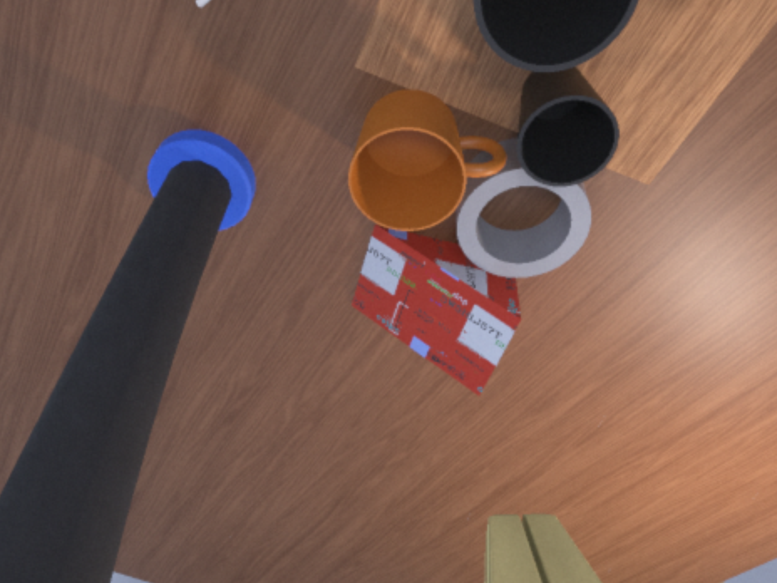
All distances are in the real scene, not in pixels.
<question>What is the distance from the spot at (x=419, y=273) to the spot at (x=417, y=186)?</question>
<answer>0.083 metres</answer>
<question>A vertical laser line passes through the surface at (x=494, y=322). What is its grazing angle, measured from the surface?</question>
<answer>57 deg</answer>
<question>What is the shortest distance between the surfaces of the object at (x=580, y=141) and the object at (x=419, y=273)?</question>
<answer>0.123 metres</answer>
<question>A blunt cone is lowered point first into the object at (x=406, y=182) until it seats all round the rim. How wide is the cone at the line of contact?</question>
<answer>0.083 metres</answer>
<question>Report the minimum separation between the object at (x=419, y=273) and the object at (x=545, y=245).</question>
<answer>0.011 metres</answer>
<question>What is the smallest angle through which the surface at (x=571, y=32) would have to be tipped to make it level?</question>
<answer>88 deg</answer>
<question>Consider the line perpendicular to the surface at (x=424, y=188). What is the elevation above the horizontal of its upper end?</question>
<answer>4 deg</answer>
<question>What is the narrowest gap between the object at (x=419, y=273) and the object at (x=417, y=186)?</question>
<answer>0.054 metres</answer>
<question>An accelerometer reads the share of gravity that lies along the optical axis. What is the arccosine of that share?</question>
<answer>40 deg</answer>
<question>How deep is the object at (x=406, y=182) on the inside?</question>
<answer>0.071 metres</answer>
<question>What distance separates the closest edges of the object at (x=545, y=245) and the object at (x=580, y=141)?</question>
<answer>0.009 metres</answer>
